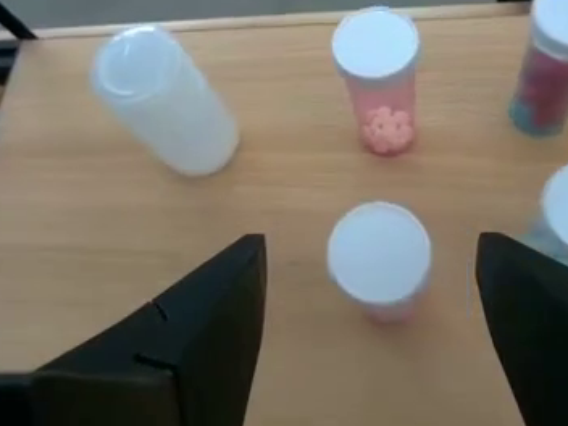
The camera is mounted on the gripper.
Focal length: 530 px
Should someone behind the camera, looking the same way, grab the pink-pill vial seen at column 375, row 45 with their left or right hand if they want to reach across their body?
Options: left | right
left
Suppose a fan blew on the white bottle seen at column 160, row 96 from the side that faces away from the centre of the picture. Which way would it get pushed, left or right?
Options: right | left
right
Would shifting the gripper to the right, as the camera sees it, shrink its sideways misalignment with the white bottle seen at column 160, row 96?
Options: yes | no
no
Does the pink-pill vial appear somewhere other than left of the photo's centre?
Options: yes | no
yes
